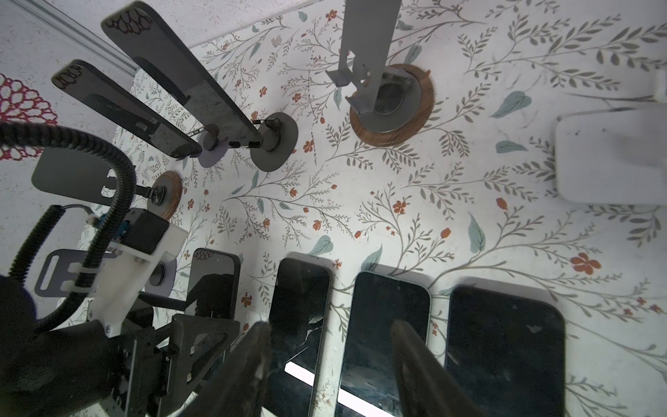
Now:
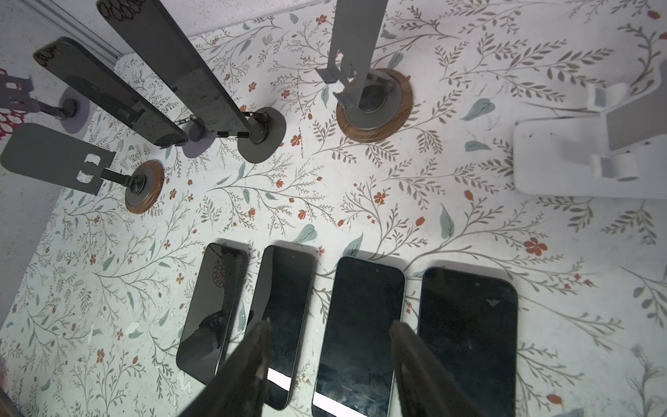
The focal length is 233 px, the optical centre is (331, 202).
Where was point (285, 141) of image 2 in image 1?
[297, 148]
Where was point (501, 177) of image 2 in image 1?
[541, 182]
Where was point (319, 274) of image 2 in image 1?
[336, 289]
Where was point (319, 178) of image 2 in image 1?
[334, 186]
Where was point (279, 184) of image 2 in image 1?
[293, 192]
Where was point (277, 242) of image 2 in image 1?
[292, 254]
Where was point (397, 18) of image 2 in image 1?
[413, 7]
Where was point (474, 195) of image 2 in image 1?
[508, 204]
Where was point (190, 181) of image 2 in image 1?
[206, 191]
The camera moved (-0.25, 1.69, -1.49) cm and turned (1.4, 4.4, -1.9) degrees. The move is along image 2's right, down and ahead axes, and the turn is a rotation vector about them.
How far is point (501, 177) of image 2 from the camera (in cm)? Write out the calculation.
Match in image 1: (541, 182)
Lens distortion: small
Without the rotation = (541, 182) rotated by (-1.4, -4.4, 1.9) degrees = (511, 195)
Shift in y = 195 - 177 = 18 px
Pixels from centre = 195 - 202 = -7 px
Depth = (focal length * move down - pixels from centre * move ahead) / shift = (233 * 1.69 - (-7) * (-1.49)) / 18 = (393.77 - 10.43) / 18 = 383.34 / 18 = 21.3 cm
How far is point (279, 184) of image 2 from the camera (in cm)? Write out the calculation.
Match in image 1: (293, 192)
Lens distortion: small
Without the rotation = (293, 192) rotated by (-1.4, -4.4, 1.9) degrees = (275, 196)
Shift in y = 196 - 184 = 12 px
Pixels from centre = 196 - 202 = -6 px
Depth = (focal length * move down - pixels from centre * move ahead) / shift = (233 * 1.69 - (-6) * (-1.49)) / 12 = (393.77 - 8.94) / 12 = 384.83 / 12 = 32.1 cm
